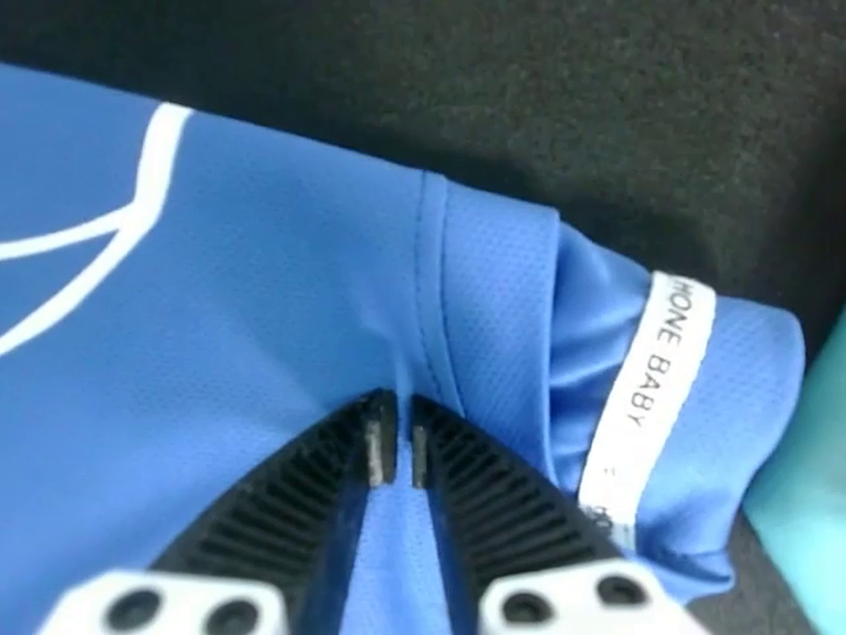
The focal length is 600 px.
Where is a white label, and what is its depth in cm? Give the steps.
Position in the image: (658, 369)
Opposite edges: (609, 396), (676, 420)
Apparent size = √((676 - 609)² + (420 - 396)²) = 71 px
True size ≈ 1.4 cm
Depth = focal length × true size / apparent size = 600 × 1.4 / 71 = 11.8 cm
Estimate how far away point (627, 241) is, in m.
0.140
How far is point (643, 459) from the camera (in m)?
0.123
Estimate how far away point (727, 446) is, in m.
0.122
